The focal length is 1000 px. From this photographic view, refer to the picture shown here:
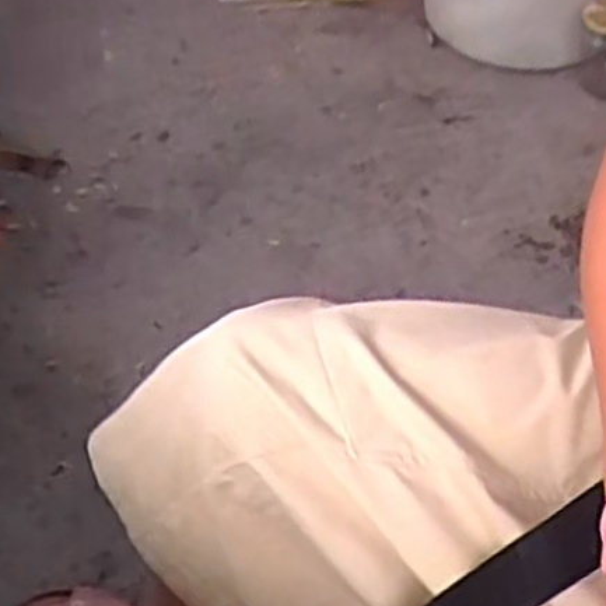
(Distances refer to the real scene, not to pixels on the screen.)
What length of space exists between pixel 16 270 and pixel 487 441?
85.8cm

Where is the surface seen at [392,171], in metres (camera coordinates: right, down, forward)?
(0.116, -0.170, 1.289)

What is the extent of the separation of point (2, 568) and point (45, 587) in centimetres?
5.5

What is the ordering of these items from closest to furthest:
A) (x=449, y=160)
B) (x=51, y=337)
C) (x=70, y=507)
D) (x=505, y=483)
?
(x=505, y=483)
(x=70, y=507)
(x=51, y=337)
(x=449, y=160)

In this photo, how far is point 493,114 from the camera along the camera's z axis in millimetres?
1382

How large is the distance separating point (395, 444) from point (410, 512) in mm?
37

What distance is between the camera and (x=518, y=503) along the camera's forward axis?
0.515 metres

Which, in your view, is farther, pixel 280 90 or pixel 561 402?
pixel 280 90

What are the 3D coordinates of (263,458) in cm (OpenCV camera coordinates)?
(-2.3, 9.1, 58.7)

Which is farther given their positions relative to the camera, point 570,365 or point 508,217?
point 508,217

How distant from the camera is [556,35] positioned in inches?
54.19

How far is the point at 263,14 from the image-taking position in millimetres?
1495

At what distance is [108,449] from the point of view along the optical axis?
721mm

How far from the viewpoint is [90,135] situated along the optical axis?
1360 mm

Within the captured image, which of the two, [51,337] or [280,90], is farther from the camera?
[280,90]

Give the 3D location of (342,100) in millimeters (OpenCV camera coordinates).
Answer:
(55, -282, 1384)

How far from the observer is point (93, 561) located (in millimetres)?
995

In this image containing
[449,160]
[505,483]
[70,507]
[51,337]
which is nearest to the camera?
[505,483]

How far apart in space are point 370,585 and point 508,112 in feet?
3.123

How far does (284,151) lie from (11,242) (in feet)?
1.229

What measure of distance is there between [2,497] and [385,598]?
2.030ft

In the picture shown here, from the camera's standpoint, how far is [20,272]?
124.5cm

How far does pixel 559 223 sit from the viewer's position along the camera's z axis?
122.7cm
